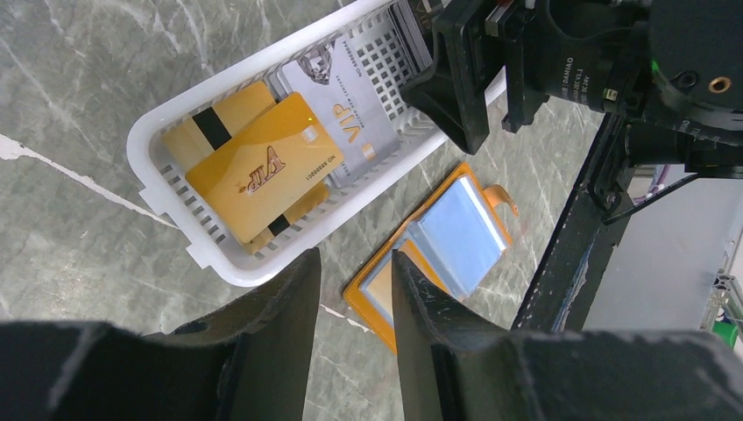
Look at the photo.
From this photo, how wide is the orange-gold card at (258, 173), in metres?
About 0.053 m.
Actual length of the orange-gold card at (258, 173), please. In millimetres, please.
About 84 mm.
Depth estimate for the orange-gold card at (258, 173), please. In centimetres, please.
About 22.8 cm.
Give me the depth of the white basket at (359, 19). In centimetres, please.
About 24.2 cm.
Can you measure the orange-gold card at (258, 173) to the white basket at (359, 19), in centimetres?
About 11.8 cm.
